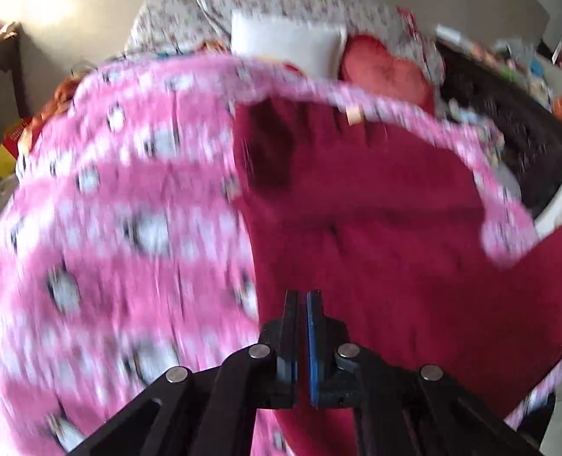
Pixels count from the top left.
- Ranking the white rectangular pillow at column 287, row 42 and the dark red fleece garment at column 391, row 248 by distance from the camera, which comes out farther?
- That would be the white rectangular pillow.
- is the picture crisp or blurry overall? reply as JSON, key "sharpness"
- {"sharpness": "blurry"}
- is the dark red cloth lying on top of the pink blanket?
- yes, it's on top
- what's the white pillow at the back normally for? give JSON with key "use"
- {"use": "resting your head on"}
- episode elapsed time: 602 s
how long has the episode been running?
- 602 s
